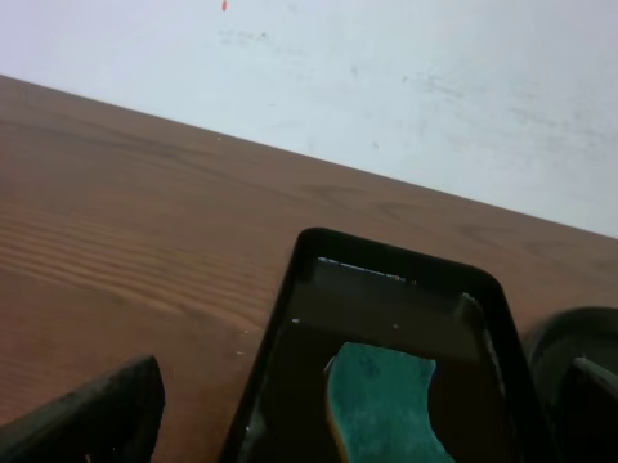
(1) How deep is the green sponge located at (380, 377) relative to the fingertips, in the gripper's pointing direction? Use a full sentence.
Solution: The green sponge located at (380, 377) lies ahead of the gripper tips, along the gripper axis, by 126mm.
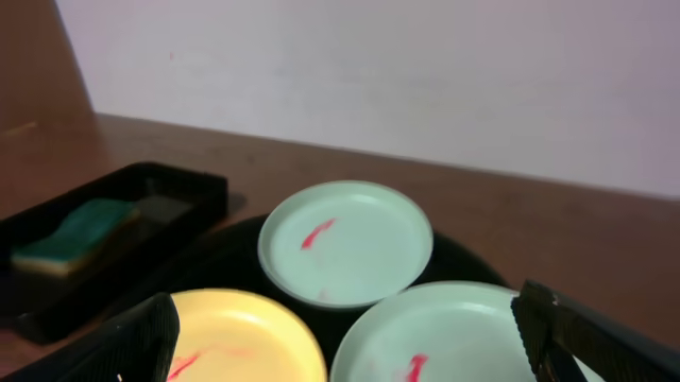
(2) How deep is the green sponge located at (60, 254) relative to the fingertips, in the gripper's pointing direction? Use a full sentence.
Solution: The green sponge located at (60, 254) lies ahead of the gripper tips, along the gripper axis, by 223mm.
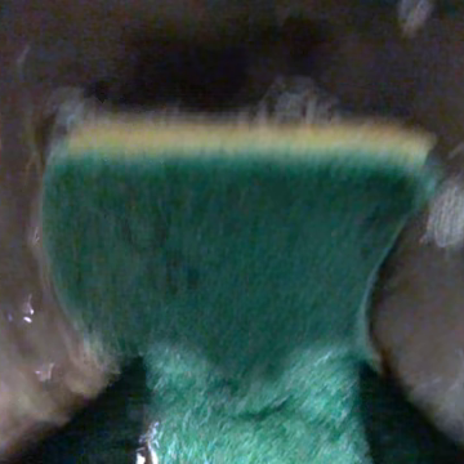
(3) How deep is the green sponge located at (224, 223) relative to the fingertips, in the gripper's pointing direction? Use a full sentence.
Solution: The green sponge located at (224, 223) lies ahead of the gripper tips, along the gripper axis, by 9mm.
